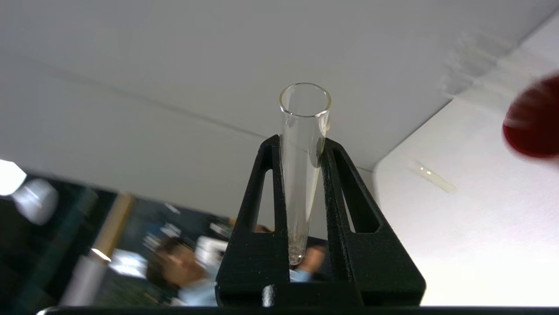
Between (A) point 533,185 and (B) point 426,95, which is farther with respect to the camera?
(B) point 426,95

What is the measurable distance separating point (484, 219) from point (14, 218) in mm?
2876

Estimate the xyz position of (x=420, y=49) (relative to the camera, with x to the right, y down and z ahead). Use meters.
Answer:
(0.207, -0.152, 0.402)

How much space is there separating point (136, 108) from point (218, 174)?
0.818 feet

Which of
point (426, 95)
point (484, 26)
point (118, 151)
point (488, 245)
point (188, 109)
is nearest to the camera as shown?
point (488, 245)

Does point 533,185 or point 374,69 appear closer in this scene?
point 533,185

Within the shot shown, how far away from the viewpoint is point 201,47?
43.6 cm

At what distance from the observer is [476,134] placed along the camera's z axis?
0.404 m

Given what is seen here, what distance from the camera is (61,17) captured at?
41.7cm

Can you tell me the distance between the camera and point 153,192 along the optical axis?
2.703 ft

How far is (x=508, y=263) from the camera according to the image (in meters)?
0.317

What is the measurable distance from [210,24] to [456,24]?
1.101 feet

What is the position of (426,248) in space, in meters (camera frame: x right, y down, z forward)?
(0.228, 0.142, 0.427)

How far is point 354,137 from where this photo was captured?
566 mm

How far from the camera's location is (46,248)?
215.5cm

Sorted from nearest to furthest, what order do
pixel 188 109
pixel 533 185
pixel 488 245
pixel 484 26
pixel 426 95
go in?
pixel 533 185
pixel 488 245
pixel 484 26
pixel 426 95
pixel 188 109

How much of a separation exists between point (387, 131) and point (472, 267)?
0.885ft

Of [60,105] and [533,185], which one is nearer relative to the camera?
[533,185]

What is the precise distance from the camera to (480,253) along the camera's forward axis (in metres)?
0.350

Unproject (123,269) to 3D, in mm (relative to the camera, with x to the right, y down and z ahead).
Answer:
(-1140, 845, 2077)

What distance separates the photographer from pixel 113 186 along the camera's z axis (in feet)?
2.664

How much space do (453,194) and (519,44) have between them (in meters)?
0.222

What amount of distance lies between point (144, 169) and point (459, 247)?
0.690m
